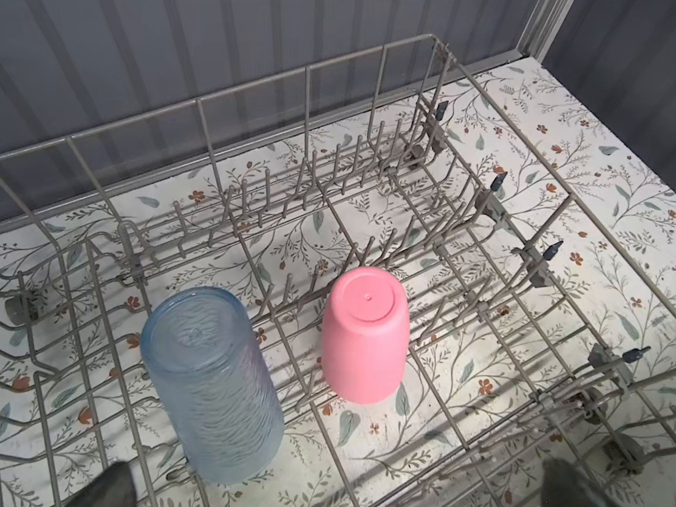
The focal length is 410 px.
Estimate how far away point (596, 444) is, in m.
0.40
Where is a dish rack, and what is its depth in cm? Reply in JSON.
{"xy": [6, 347], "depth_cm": 41.2}
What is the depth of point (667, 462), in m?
0.41
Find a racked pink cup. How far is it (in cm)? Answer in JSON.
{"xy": [367, 314], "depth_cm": 30.1}
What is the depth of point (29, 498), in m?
0.35
